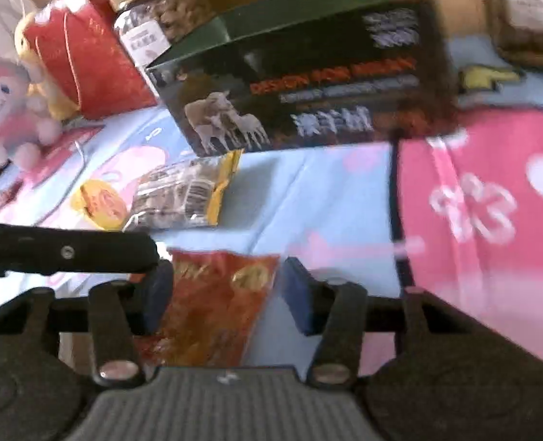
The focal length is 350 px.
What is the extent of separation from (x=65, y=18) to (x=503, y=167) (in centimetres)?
47.0

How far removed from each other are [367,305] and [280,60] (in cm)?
14.9

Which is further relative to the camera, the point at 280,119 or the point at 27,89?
the point at 27,89

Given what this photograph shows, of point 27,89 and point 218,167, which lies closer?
point 218,167

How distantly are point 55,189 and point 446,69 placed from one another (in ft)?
1.32

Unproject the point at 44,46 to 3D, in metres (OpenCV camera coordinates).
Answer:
(-0.324, -0.246, 0.396)

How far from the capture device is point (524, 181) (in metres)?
0.14

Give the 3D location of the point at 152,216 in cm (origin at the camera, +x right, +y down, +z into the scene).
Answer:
(-7.5, -0.2, 21.9)

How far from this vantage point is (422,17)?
0.461 ft

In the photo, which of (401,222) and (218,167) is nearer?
(401,222)

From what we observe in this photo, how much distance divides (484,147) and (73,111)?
0.60 metres

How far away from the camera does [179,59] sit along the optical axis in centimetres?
21.0

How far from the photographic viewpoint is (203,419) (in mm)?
48

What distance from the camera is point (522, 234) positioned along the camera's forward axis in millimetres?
126

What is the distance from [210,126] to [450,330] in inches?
8.37

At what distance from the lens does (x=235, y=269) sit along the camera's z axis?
7.06 inches

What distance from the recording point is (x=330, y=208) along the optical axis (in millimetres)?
185

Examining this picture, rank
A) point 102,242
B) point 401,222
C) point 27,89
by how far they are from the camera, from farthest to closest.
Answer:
point 27,89 > point 401,222 > point 102,242

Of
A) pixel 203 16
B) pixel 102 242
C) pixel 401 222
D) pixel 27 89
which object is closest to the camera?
pixel 102 242

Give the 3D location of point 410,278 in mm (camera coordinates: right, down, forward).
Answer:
(57, 25, 139)

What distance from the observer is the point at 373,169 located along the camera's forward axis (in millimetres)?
192

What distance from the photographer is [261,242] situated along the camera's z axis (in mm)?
188

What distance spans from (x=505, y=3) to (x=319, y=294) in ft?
0.82
